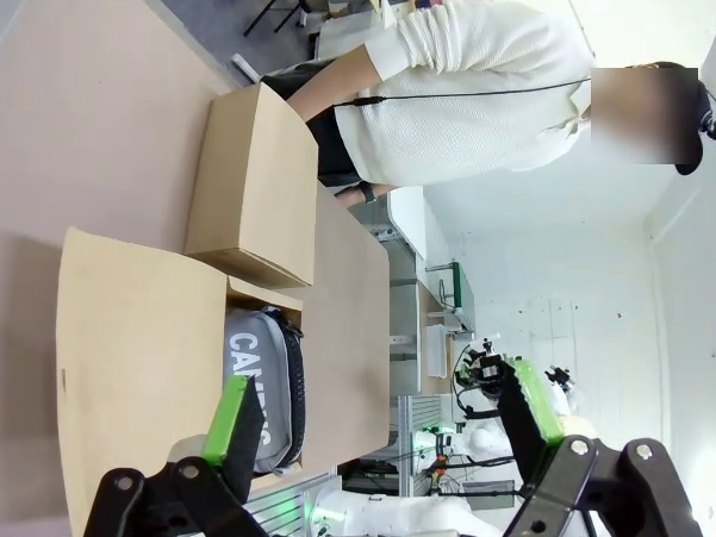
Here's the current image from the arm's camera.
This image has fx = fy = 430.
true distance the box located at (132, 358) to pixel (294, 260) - 11.8 inches
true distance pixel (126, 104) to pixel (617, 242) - 152.2 inches
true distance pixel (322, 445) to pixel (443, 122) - 27.0 inches
